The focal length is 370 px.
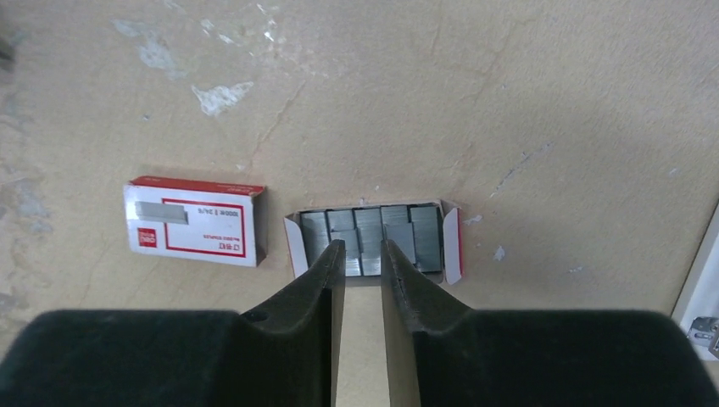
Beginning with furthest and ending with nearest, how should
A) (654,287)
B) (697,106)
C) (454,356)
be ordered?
1. (654,287)
2. (697,106)
3. (454,356)

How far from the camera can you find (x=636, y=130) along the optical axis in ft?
0.515

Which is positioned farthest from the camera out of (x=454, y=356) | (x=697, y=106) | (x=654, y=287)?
(x=654, y=287)

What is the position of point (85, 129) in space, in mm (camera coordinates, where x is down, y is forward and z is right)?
(-42, 192, -148)

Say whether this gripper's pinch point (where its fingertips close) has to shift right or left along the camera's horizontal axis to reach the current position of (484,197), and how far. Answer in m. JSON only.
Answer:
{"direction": "right", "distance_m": 0.057}

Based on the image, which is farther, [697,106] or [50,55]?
[50,55]

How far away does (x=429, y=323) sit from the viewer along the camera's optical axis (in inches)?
2.69

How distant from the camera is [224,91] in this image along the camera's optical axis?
0.579 feet

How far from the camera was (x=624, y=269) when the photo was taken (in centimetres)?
17.4

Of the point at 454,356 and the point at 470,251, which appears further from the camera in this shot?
the point at 470,251

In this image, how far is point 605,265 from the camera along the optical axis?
6.87 inches

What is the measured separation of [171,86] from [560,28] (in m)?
0.178

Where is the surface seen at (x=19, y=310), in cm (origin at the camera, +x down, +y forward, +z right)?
(6.4, 23.3, -22.2)

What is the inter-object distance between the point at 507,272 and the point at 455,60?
0.103 metres

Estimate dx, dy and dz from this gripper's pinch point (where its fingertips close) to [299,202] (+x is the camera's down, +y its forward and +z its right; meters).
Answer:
(-0.019, 0.037, -0.032)

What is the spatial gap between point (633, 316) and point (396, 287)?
64 millimetres

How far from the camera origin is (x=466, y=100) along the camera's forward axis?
0.163 m

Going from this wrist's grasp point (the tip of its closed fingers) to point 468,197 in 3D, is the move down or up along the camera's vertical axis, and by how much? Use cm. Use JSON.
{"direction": "up", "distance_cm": 2.1}

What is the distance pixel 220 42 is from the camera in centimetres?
17.0

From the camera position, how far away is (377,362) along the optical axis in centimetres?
20.7

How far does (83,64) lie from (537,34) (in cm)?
21.5

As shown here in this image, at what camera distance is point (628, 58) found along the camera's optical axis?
150 mm

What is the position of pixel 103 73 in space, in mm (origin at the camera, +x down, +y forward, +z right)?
(-68, 182, -132)

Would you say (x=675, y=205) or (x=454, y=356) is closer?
(x=454, y=356)

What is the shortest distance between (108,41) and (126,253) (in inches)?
4.45

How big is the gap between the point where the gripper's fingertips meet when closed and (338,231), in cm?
3.1

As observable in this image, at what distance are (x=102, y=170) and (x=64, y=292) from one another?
88 mm
